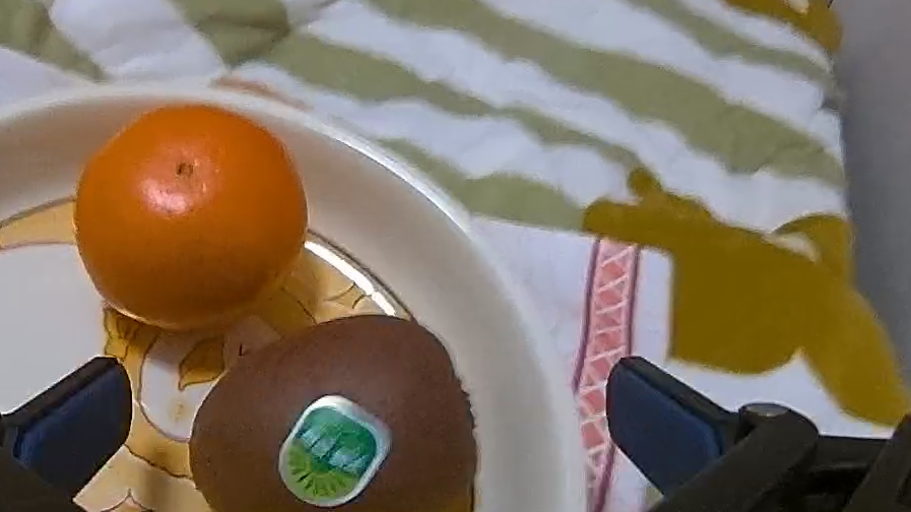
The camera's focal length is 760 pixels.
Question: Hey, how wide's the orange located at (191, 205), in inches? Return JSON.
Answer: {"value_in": 2.3}

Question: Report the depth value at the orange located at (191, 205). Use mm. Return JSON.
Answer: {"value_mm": 174}

